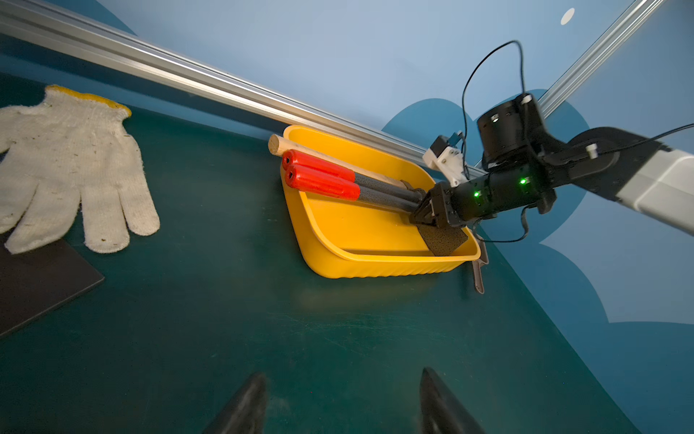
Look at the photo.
Query: Along the tool's pointing axis, how far past the tip is the wooden handle located at (276, 144)? No need to be exact.
Result: Roughly 23 cm.
Query: From where the fingers are now, what move reaches the white work glove located at (71, 169)? Give all three directions. No need to be exact.
Result: 27 cm to the left, 4 cm up and 18 cm forward from the fingertips.
Query: Please say whether the yellow storage box located at (376, 266) lies to the right of the robot's hand. (yes/no)
Result: yes
Query: To aim at the wooden handle located at (276, 144), where should the TCP go, across and up or down? No need to be exact.
Result: Needs 8 cm to the left and 5 cm up to point at the wooden handle located at (276, 144).
Query: Is the yellow storage box located at (376, 266) beyond where the jaws end up after a 14 cm advance along their pointing direction? (yes/no)
Result: yes
